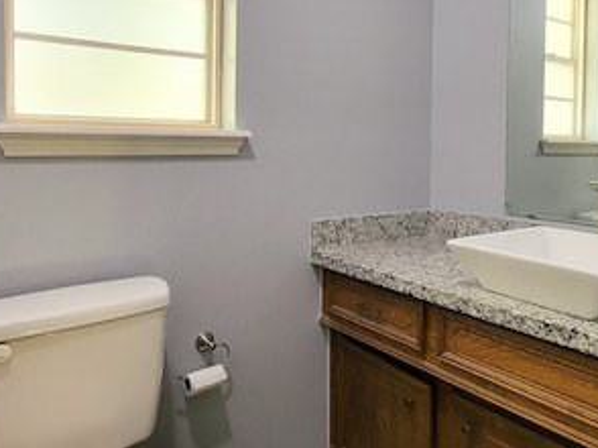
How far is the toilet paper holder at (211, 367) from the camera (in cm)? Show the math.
Edge pixels: (204, 331), (204, 394)
True size ≈ 18.8 cm
Size in the image = 394 - 331 = 63 px
Focal length ≈ 540 px
Distance from the camera = focal length · true size / size in the image = 540 · 18.8 / 63 = 161.1 cm
